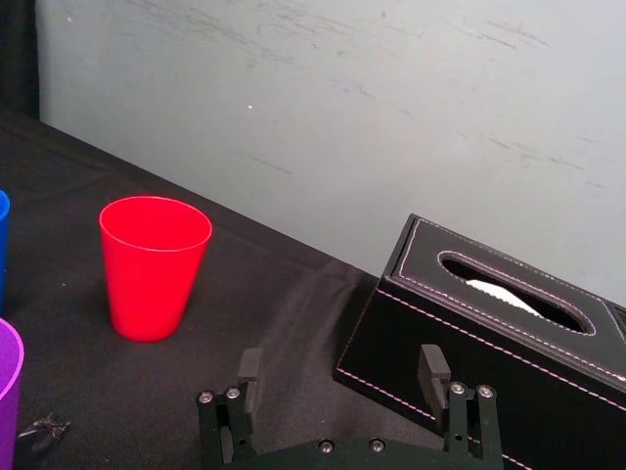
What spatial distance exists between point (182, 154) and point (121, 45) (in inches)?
8.81

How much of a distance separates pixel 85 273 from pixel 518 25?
61.1 centimetres

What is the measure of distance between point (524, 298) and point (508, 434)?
0.10m

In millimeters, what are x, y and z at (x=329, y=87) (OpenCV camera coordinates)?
(21, -255, 637)

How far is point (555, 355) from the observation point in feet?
0.71

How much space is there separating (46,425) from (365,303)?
25.6 cm

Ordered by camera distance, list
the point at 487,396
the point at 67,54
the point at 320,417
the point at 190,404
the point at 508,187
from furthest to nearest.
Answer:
1. the point at 67,54
2. the point at 508,187
3. the point at 320,417
4. the point at 190,404
5. the point at 487,396

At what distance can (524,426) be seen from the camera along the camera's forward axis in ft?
0.78

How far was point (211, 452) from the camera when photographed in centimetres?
13.4

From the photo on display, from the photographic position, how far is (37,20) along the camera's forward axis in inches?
29.49

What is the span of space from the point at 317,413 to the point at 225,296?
0.12m

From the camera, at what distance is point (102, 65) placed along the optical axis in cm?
74.8

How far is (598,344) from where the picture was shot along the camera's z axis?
243 millimetres

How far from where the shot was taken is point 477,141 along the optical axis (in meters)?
0.60

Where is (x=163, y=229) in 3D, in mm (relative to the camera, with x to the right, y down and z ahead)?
(-107, -8, 269)

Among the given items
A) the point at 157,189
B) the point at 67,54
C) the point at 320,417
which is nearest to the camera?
the point at 320,417

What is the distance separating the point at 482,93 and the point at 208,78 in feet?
1.53

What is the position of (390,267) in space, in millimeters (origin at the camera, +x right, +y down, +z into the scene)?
(47, 17, 247)

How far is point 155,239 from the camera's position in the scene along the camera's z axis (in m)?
0.27

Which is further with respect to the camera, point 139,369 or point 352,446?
point 139,369

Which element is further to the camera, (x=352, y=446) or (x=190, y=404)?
(x=190, y=404)

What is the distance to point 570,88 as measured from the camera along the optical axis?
0.54 meters
